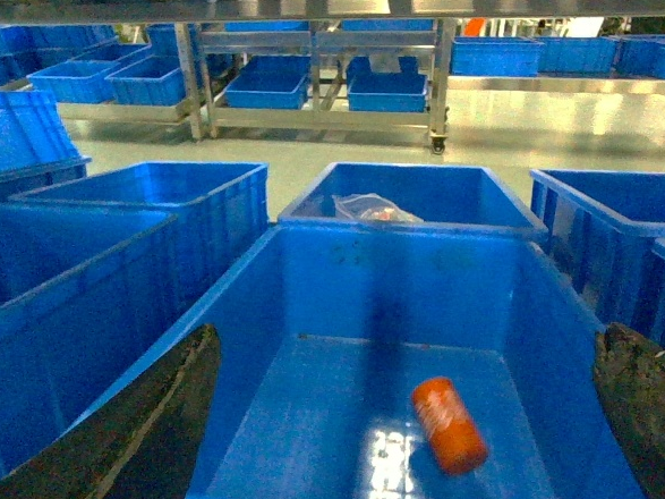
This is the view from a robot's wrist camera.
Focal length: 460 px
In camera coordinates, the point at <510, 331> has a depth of 22.2 in.
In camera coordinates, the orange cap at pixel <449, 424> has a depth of 16.5 in.
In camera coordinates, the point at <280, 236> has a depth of 22.8 in.
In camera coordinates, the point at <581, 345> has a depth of 14.0 in.
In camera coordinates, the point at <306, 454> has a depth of 17.2 in.
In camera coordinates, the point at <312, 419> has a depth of 18.9 in.
